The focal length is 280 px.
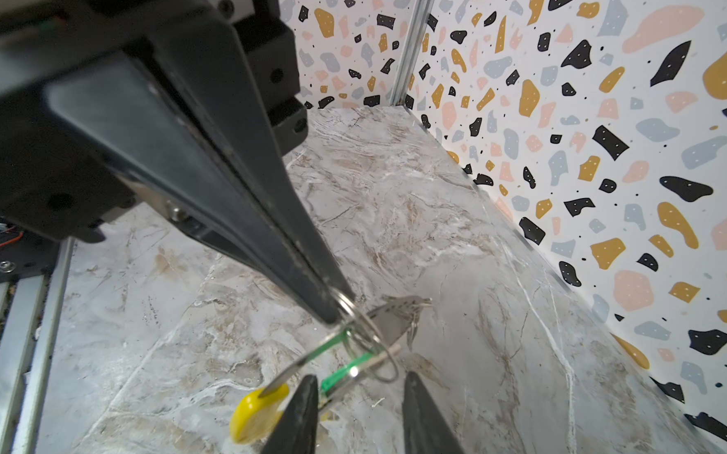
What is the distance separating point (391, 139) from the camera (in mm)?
698

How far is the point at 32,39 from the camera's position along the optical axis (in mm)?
60

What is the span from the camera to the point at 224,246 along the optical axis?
3.94 inches

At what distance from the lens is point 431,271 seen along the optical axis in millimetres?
460

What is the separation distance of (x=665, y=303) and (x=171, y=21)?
630 mm

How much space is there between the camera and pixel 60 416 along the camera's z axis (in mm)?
257

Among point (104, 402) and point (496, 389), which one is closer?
point (104, 402)

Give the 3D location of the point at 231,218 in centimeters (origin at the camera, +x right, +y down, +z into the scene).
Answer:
(-3.2, -0.2, 6.6)

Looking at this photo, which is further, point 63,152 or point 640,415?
point 640,415

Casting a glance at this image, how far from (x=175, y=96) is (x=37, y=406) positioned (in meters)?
0.379

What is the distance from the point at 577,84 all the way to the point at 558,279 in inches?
12.84

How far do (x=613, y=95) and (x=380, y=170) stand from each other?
15.57 inches

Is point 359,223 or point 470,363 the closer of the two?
point 470,363

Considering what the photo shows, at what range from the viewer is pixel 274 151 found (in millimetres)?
72

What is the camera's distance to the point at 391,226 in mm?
504

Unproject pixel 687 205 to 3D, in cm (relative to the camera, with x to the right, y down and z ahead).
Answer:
(44.3, -2.7, 38.4)

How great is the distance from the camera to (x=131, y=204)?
109 millimetres

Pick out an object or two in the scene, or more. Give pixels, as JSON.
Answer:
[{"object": "keyring", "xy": [371, 347]}]
